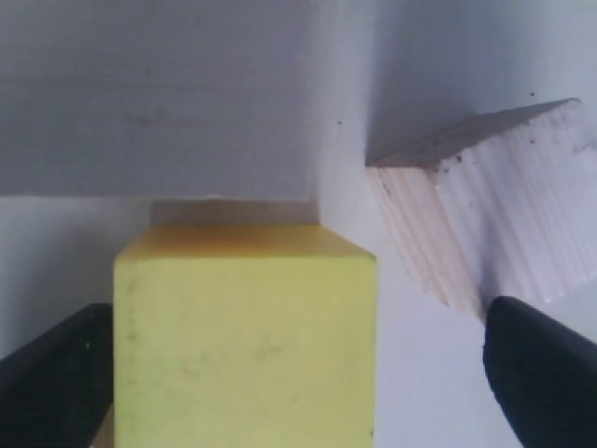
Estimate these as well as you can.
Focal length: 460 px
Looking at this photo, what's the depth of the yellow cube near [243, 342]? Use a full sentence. From the viewpoint of this photo, the yellow cube near [243, 342] is 10.6 cm away.
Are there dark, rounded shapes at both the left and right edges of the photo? Yes, a dark, rounded shape sticks in from each side.
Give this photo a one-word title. Blocks
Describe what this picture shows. A close-up view shows a yellow block between two dark gripper fingers, with a tilted pale block to the right and a large greyish block-like shape at the upper left.
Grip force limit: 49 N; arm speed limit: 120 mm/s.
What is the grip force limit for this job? The grip force limit is 49 N.
